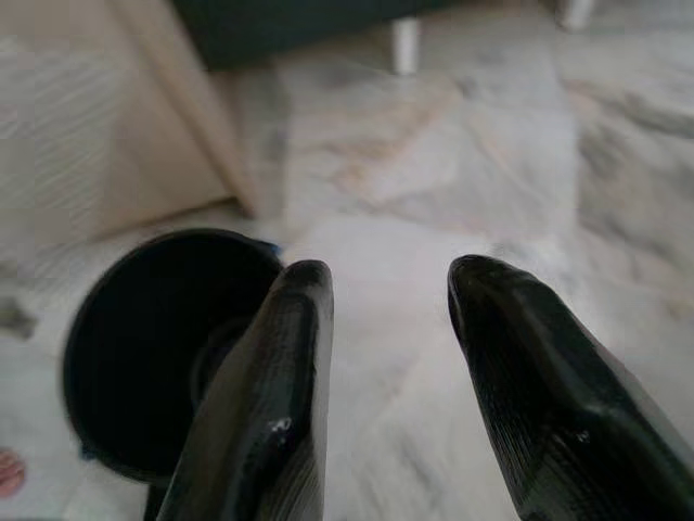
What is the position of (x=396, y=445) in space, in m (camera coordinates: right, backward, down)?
(0.079, -0.702, 0.297)

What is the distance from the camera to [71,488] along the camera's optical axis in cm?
74.5

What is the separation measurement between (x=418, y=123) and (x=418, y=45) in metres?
0.168

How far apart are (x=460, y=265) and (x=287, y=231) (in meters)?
0.794

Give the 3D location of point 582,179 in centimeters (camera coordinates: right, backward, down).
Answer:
(46.1, -85.3, -15.6)

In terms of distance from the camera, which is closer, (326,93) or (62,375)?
(62,375)

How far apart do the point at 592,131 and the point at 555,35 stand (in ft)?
0.833

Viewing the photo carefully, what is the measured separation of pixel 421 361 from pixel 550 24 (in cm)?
80.5

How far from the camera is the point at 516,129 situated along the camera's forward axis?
89.6 centimetres

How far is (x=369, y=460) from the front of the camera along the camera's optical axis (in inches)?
27.45

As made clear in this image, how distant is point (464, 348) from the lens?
0.093 m

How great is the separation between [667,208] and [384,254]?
544mm

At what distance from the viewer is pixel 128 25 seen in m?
0.473

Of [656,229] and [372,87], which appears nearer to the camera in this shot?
[656,229]

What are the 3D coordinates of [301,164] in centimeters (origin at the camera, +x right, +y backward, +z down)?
(-9.3, -92.0, -19.9)

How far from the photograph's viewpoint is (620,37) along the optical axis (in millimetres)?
942

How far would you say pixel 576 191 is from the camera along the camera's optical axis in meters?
0.847

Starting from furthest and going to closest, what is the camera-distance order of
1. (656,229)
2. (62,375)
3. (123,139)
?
(656,229)
(123,139)
(62,375)

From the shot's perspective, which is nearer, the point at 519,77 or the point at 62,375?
the point at 62,375

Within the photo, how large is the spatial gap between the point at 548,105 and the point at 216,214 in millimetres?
722

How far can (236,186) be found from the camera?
79.6cm

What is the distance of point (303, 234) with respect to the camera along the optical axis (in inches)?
34.13

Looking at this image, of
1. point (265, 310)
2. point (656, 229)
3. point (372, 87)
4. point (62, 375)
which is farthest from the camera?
point (372, 87)
